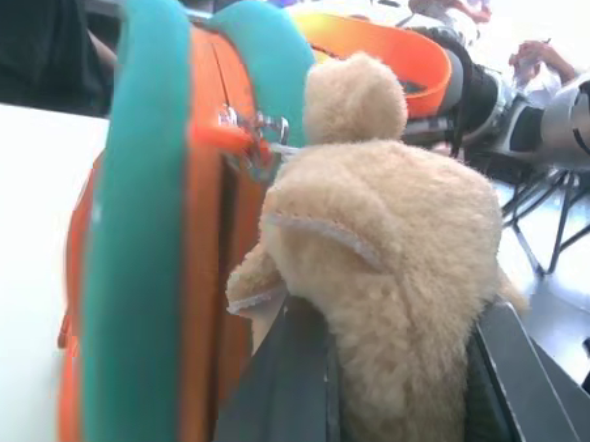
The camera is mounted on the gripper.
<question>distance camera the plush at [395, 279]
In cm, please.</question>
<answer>7.1cm, roughly.</answer>
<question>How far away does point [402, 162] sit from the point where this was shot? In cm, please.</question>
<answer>Approximately 8.5cm.</answer>
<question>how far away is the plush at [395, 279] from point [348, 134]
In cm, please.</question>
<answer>Estimated: 3.5cm.</answer>
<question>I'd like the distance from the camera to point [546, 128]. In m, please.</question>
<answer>Around 0.404m.</answer>
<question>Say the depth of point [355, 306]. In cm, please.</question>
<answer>Depth: 7.0cm.</answer>
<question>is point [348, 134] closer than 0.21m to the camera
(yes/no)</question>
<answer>Yes.</answer>
